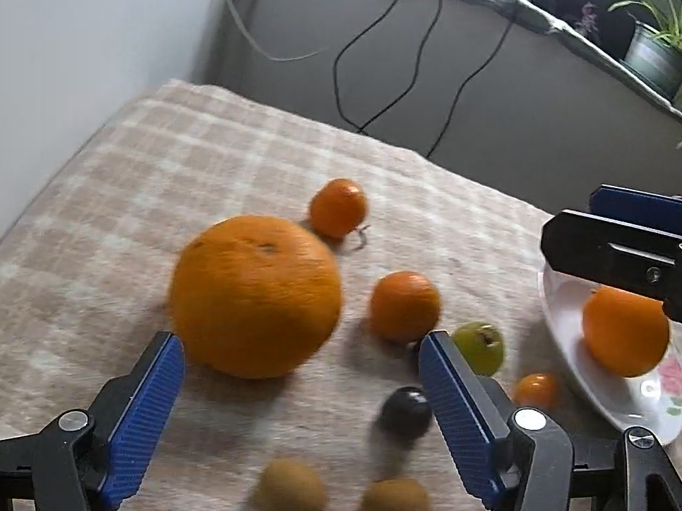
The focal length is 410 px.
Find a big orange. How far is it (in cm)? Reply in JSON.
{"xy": [254, 297], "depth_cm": 14.8}
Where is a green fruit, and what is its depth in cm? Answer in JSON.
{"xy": [478, 349], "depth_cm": 19.7}
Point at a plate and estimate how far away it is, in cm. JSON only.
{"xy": [570, 317], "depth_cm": 26.3}
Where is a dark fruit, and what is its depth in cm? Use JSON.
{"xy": [404, 412], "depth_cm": 16.5}
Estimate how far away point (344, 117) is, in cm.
62.2
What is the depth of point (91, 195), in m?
0.225
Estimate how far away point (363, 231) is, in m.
0.277
